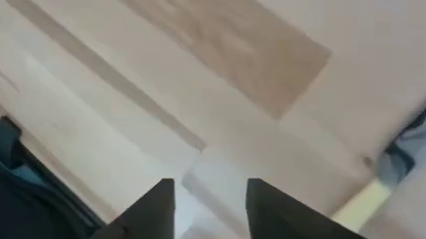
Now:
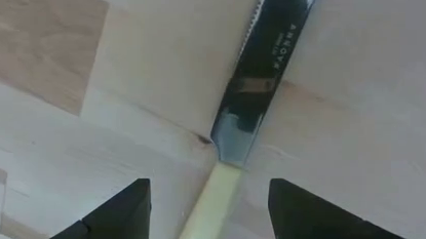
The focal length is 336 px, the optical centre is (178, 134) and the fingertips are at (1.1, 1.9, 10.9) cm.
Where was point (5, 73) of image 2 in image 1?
[236, 78]
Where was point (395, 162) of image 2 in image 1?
out of view
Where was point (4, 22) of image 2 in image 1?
[251, 48]
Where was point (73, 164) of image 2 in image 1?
[259, 152]
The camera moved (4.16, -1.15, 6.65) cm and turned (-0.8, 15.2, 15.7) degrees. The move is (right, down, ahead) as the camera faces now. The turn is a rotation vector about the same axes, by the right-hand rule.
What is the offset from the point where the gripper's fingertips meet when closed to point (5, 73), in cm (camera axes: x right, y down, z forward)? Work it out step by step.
In image 1: (236, 78)
Lens distortion: small
Corrected for the turn = (236, 78) rotated by (0.8, -15.2, -15.7) degrees = (129, 72)
Shift in x = 129 − 5 = 124 px
Pixels from centre = 129 − 178 = -49 px
Depth = (focal length × move right − pixels from centre × move ahead) / shift = (336 × 4.16 − (-49) × 6.65) / 124 = (1397.76 − (-325.85)) / 124 = 1723.61 / 124 = 13.9 cm
Right of the camera = (x − centre x) × depth / focal length = (5 − 178) × 13.9 / 336 = -7.2 cm
Down from the camera = (y − centre y) × depth / focal length = (73 − 134) × 13.9 / 336 = -2.5 cm
Offset = (right, down, depth) − fingertips = (-7.2, -2.5, 13.9) − (1.1, 1.9, 10.9) = (-8.3, -4.4, 3.0) cm
Between the fingers? no
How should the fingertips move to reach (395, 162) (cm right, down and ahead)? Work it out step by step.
In image 1: out of view, so can't triangulate
Depth by eye ≈ 12.0 cm
Right of the camera = (x − centre x) × depth / focal length = (395 − 178) × 12.0 / 336 = 7.8 cm
Down from the camera = (y − centre y) × depth / focal length = (162 − 134) × 12.0 / 336 = 1.0 cm
Offset = (right, down, depth) − fingertips = (7.8, 1.0, 12.0) − (1.1, 1.9, 10.9) = (6.7, -0.9, 1.1) cm
Between the fingers? no
